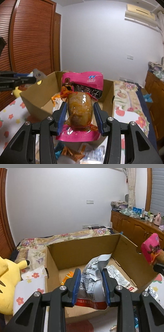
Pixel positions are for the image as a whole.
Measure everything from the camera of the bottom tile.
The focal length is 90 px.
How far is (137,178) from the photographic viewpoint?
1.211 metres

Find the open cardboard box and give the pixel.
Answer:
[84, 240]

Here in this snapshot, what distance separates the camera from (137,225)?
1296mm

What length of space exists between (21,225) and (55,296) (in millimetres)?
2113

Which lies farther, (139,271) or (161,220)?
(161,220)

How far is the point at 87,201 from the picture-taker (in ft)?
5.713

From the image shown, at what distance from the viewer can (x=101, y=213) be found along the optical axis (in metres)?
1.989

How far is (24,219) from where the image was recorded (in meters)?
1.552

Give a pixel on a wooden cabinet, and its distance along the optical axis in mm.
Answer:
[135,227], 1372 mm

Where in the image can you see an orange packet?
(69, 276)

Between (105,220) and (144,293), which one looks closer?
(144,293)

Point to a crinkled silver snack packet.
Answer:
(92,280)

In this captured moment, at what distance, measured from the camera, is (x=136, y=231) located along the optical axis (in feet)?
4.527

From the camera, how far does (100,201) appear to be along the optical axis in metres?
1.803

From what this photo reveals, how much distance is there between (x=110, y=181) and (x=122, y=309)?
7.608 ft

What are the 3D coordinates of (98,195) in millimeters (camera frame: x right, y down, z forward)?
(334, -1240, 1710)

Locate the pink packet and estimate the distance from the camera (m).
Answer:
(150, 246), 0.132 m

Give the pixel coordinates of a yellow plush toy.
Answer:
(2, 282)

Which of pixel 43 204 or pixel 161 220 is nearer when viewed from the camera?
pixel 161 220

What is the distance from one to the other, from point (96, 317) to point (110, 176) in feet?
7.831

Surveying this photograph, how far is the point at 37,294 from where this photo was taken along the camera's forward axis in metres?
0.067

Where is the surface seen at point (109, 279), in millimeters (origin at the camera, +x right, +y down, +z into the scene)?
(29, 32, 89)

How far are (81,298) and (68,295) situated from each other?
0.031m
